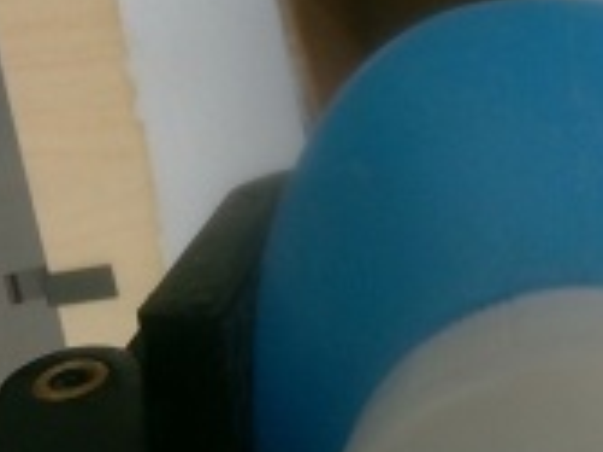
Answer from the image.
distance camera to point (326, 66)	30.1 cm.
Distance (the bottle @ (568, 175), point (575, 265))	0.9 cm.
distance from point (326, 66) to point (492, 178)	23.6 cm.
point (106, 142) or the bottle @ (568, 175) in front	The bottle @ (568, 175).
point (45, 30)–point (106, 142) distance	7.4 cm.
